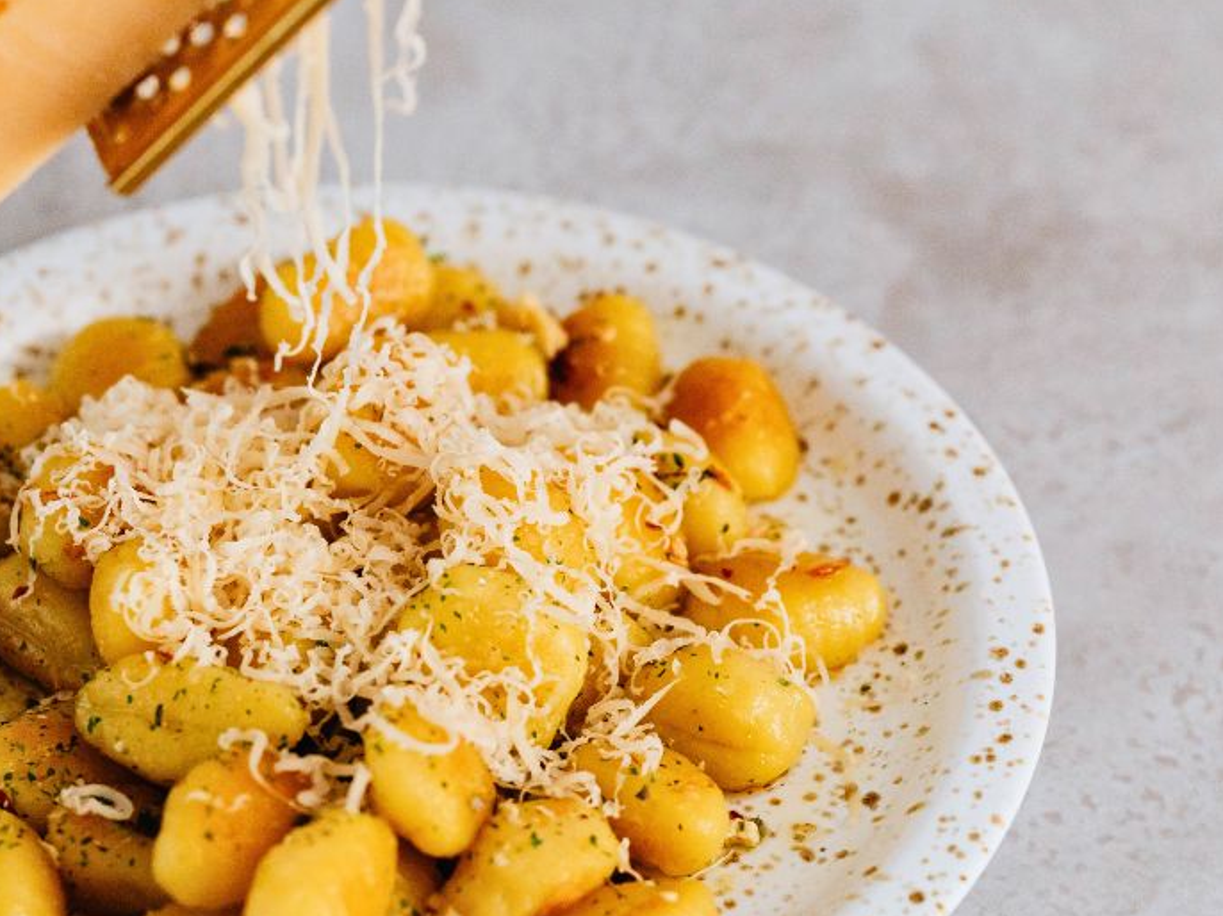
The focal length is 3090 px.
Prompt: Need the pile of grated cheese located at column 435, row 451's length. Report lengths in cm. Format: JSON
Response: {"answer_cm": 12.8}

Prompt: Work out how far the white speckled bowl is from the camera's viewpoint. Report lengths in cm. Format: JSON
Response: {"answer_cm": 47.9}

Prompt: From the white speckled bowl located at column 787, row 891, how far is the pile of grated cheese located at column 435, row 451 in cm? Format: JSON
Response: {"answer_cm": 9.2}

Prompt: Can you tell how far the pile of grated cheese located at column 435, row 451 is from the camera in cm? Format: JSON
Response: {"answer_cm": 50.5}

